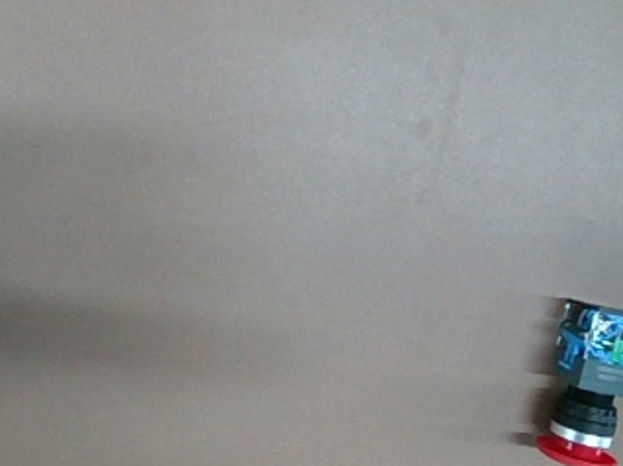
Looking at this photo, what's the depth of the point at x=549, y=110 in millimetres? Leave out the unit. 358
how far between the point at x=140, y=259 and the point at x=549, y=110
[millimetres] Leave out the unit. 201
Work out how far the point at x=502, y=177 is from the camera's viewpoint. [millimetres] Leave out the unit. 359
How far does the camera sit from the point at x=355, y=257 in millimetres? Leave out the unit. 354
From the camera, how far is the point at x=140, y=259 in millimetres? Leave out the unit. 339
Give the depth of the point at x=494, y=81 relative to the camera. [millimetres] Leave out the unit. 352
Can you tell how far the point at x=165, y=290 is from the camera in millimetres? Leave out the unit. 343
